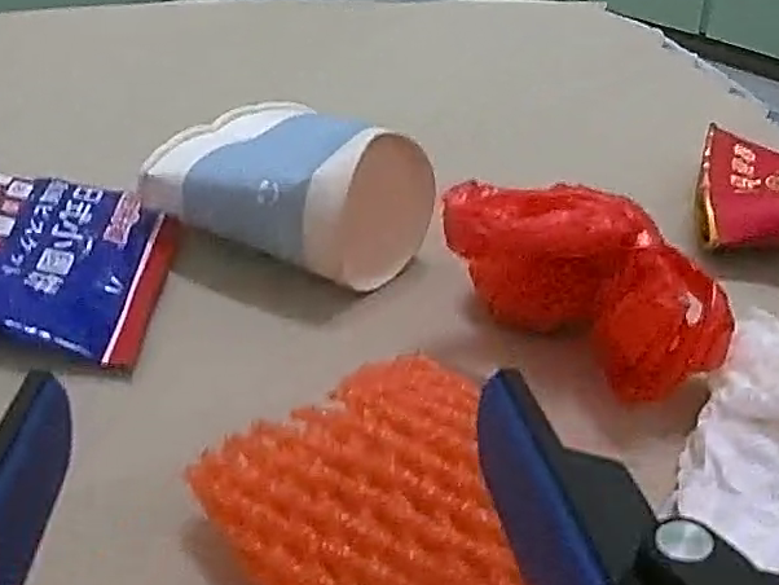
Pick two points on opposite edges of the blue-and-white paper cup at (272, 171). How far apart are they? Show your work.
Physical size ~ 8.6 cm
Edge pixels: (180, 134), (427, 234)
Apparent size = sqrt((427 - 180)**2 + (234 - 134)**2) = 266 px
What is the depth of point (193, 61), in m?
0.412
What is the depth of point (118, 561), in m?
0.157
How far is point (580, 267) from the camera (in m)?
0.198
